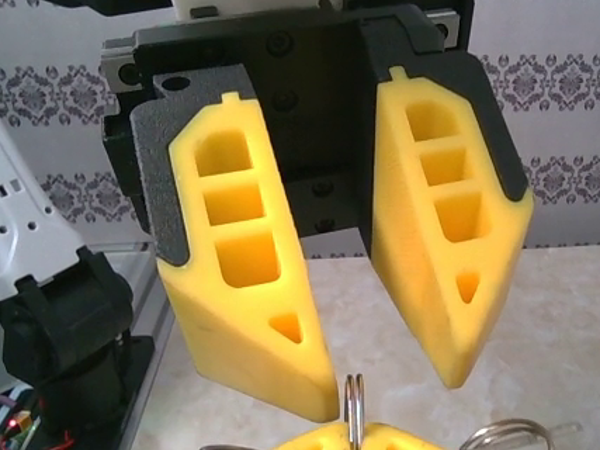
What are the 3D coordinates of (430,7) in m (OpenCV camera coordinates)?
(0.036, -0.059, 0.150)

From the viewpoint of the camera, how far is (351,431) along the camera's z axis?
85mm

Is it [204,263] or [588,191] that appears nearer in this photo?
[204,263]

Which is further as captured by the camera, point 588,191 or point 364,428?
point 588,191

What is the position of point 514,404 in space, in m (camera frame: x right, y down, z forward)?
(0.189, 0.158, 0.465)

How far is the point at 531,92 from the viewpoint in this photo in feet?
2.22

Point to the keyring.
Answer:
[354,402]

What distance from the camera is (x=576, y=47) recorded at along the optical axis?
0.65m

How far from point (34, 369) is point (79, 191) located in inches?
14.93

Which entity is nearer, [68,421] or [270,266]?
[270,266]

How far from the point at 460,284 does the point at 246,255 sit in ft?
0.14

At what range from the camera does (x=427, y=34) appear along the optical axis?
0.13m

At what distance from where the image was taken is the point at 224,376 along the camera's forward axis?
0.11m

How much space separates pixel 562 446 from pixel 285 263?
42.1 centimetres

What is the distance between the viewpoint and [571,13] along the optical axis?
2.079 ft

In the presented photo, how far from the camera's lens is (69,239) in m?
0.42

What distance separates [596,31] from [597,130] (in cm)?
12.7

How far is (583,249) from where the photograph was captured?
2.278 feet
